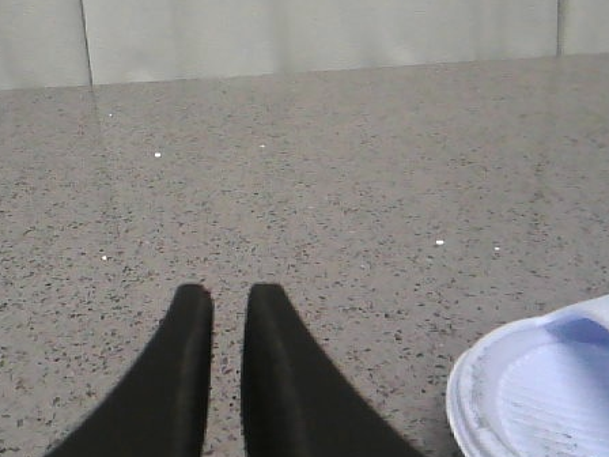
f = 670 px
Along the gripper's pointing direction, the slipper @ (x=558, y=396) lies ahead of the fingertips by 6.5 cm.
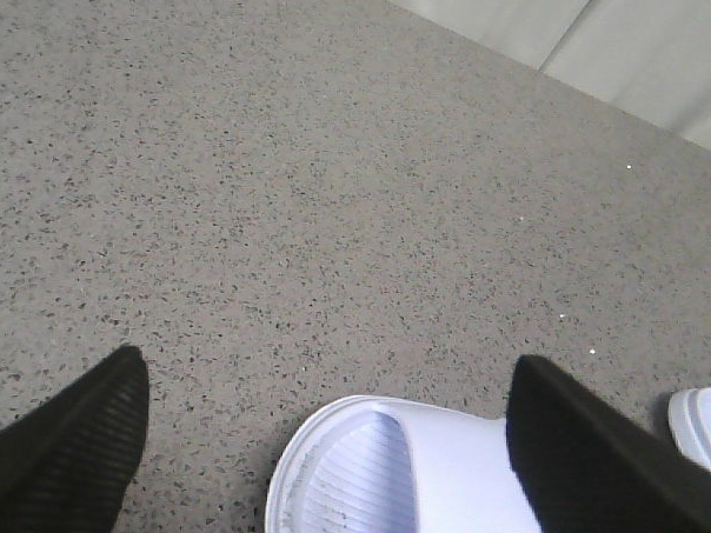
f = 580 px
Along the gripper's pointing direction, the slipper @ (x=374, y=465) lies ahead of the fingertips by 9.6 cm.
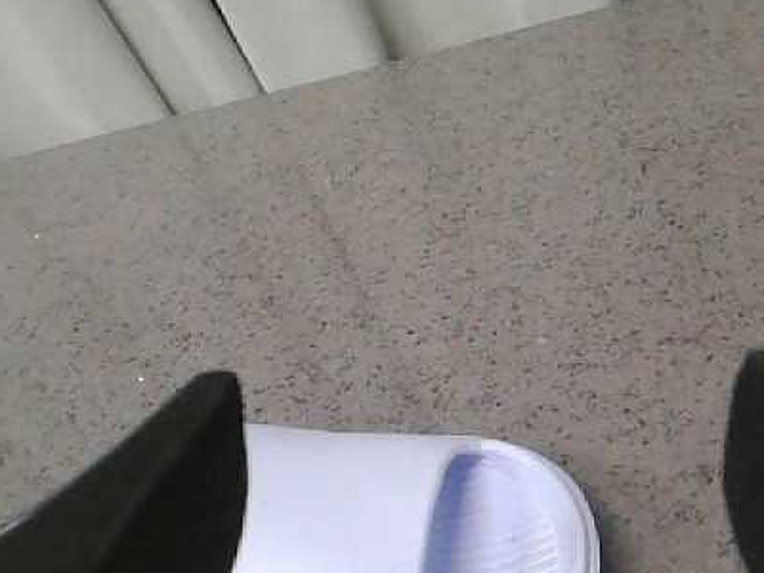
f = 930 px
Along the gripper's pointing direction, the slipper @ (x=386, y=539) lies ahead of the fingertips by 12.9 cm.
